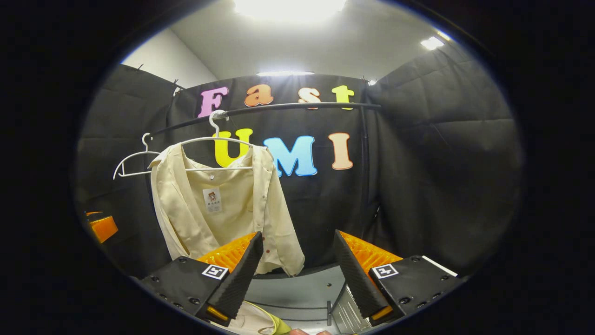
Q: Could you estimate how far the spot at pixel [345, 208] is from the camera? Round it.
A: about 42 inches
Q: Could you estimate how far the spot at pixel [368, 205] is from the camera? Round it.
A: about 40 inches
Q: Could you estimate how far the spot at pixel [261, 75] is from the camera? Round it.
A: about 38 inches
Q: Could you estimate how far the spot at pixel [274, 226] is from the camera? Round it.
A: about 20 inches
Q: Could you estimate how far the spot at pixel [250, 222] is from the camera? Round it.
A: about 19 inches
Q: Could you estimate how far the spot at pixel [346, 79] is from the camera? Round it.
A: about 41 inches
